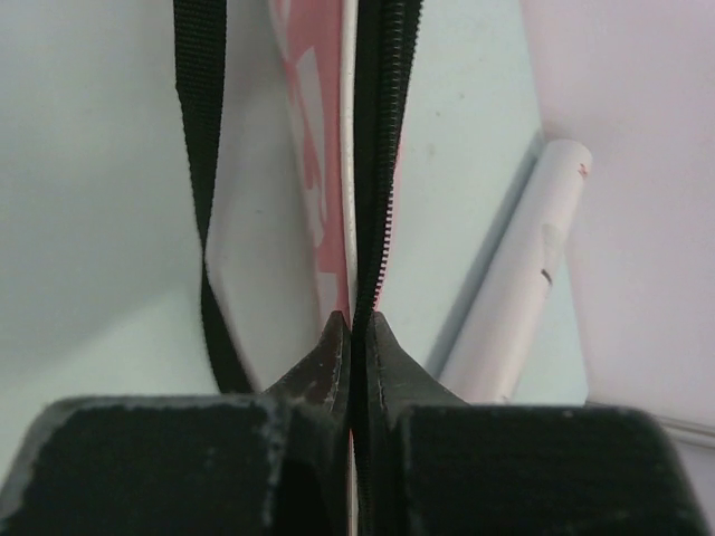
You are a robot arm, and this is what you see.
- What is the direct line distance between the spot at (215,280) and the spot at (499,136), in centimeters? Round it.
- 38 cm or so.
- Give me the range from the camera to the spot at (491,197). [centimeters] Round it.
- 48 cm.
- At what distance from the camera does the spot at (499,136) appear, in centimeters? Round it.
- Looks like 49 cm.
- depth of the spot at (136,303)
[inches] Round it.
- About 8 in.
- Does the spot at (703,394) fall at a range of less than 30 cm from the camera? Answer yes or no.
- no
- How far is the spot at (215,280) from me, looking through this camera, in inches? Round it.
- I'd estimate 9 in.
